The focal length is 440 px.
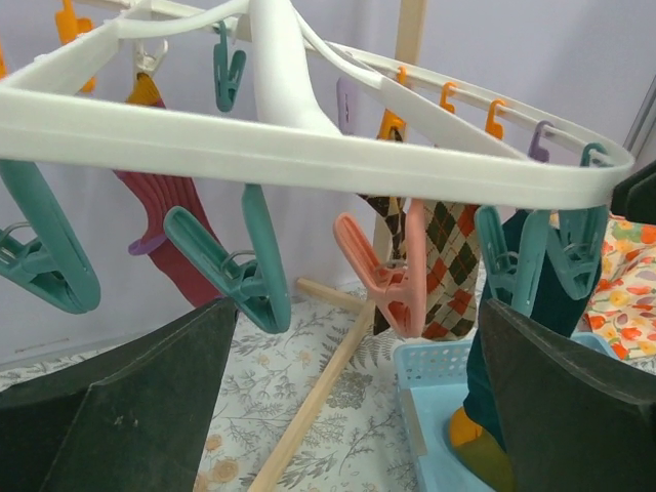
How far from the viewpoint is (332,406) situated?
57.1 centimetres

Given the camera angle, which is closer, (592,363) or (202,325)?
(592,363)

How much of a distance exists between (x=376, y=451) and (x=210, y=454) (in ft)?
0.64

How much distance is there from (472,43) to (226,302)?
598mm

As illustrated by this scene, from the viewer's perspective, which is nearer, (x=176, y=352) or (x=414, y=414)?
(x=176, y=352)

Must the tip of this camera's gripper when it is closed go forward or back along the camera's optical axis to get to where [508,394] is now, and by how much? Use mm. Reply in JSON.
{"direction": "back", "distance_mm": 32}

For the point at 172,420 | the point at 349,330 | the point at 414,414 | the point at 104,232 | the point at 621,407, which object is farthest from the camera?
the point at 349,330

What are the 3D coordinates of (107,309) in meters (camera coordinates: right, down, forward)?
(-0.310, 0.089, 0.645)

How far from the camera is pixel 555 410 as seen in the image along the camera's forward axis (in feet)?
0.29

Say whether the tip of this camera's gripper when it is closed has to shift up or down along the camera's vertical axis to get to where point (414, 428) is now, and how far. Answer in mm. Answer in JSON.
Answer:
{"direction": "down", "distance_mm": 178}

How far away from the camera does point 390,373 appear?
0.61 m

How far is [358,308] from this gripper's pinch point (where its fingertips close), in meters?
0.56

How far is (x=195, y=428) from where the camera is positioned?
0.12 meters

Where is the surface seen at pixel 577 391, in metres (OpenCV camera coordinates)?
(0.047, 0.028, 0.079)

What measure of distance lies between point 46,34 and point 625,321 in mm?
846

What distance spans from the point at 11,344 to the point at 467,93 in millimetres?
656

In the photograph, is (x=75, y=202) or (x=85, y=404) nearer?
(x=85, y=404)

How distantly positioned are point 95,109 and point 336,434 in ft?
1.67

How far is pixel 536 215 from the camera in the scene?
170mm

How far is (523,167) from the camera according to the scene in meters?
0.15

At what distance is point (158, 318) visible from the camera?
683 millimetres

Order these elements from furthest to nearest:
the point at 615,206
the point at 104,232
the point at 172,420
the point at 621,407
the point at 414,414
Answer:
the point at 104,232 > the point at 414,414 > the point at 615,206 > the point at 172,420 > the point at 621,407

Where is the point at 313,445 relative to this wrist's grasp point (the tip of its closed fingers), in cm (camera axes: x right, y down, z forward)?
(-2.7, 21.9, 37.9)

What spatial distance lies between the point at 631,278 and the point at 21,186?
2.605ft

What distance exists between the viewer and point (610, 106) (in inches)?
30.20

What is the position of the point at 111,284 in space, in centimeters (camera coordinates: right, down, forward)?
(-29.5, 5.3, 62.6)

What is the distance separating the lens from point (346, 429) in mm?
545
